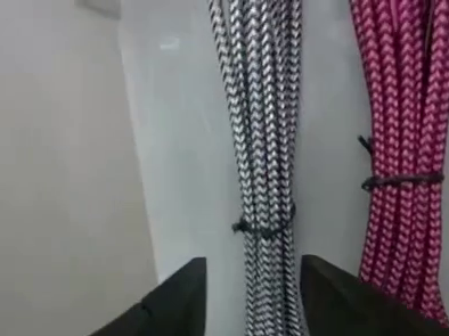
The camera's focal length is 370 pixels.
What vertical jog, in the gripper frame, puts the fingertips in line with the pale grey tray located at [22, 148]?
3.5 cm up.
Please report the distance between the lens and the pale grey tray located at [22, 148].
10.1 cm.
